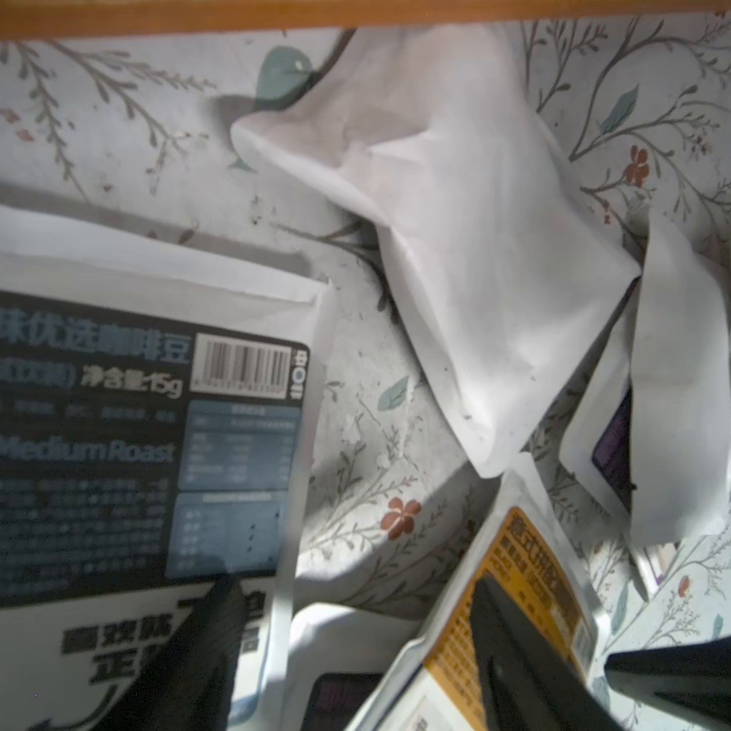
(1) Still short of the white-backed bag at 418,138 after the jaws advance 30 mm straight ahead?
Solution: Yep.
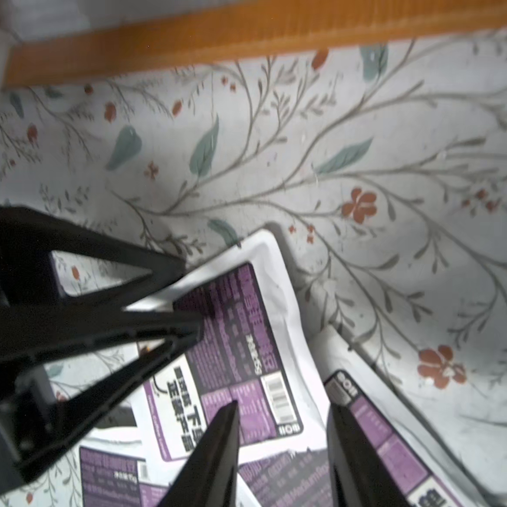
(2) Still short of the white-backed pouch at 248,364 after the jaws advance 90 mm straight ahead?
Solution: Nope.
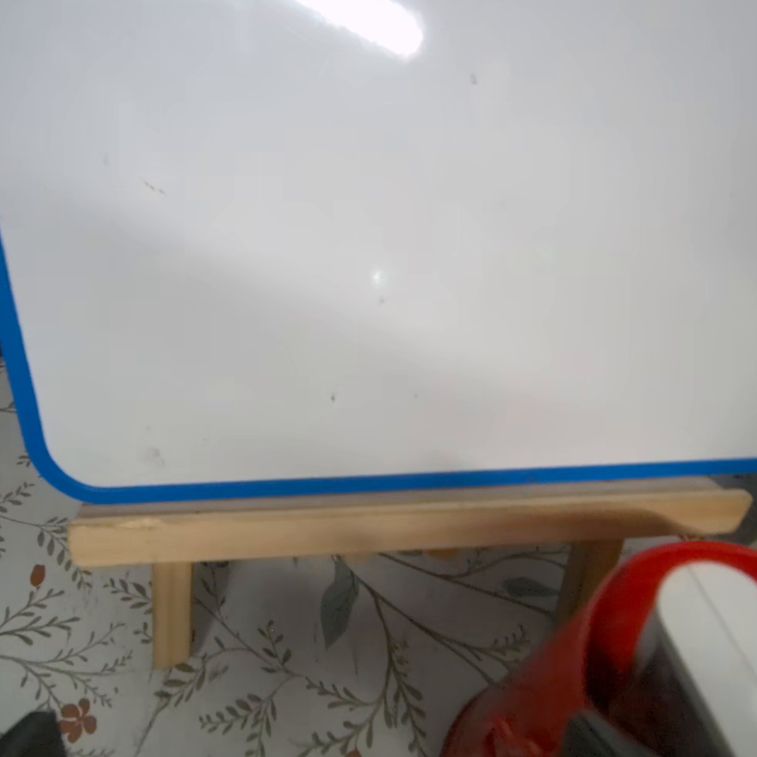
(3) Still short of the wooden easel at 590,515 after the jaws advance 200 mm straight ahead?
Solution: Nope.
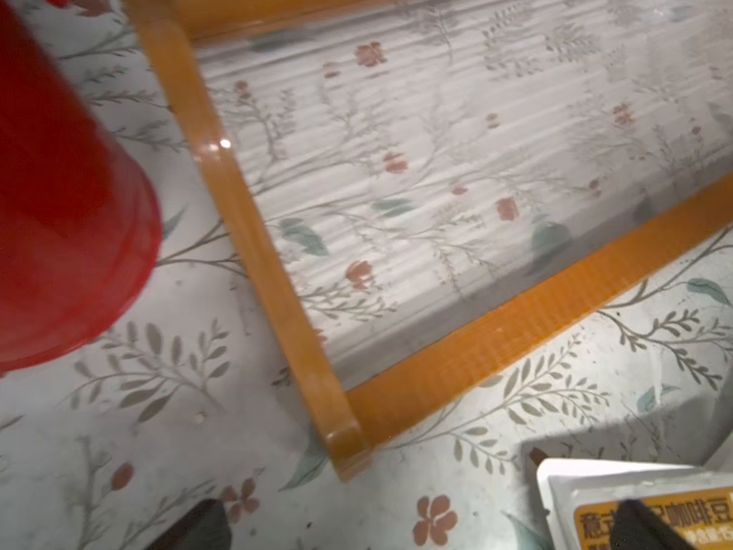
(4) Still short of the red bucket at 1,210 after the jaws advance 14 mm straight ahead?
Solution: Yep.
